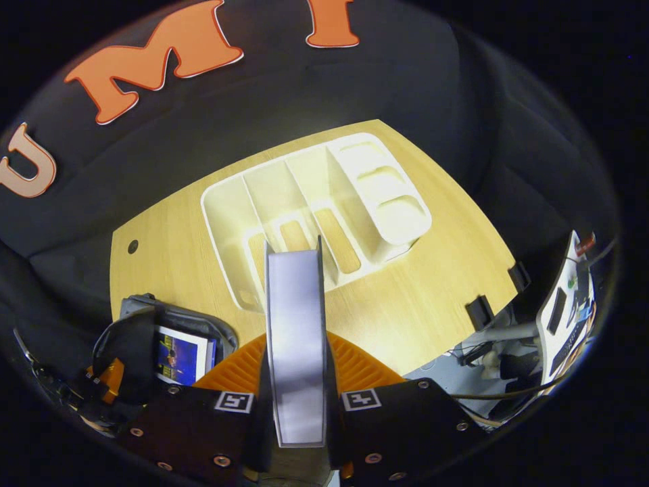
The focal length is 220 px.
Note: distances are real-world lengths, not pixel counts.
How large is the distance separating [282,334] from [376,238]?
0.270m

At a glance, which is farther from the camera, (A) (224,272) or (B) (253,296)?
(B) (253,296)

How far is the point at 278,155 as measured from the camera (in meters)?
0.625

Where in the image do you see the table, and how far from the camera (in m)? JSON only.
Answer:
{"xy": [431, 297], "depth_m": 0.405}

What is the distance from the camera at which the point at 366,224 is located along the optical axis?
0.368 meters

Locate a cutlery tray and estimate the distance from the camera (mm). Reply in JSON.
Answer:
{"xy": [317, 202], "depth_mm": 506}

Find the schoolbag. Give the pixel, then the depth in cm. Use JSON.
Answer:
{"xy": [174, 325], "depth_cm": 38.1}

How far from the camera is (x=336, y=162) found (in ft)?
1.199

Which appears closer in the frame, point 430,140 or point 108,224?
point 108,224

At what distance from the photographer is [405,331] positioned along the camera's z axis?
1.246 feet

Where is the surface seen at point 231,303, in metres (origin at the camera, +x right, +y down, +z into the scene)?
(-0.202, 0.151, 0.432)

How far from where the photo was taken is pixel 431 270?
431 millimetres

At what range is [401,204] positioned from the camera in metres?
0.336

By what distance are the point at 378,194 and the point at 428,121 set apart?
30.49 inches

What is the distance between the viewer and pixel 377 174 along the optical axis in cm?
35.6

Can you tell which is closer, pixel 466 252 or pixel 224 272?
pixel 224 272

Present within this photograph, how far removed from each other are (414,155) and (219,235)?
23.53 inches

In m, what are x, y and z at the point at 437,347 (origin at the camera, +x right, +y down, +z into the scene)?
(0.243, 0.234, 0.356)

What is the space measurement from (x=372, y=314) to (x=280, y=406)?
0.333 metres

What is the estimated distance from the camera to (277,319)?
112mm
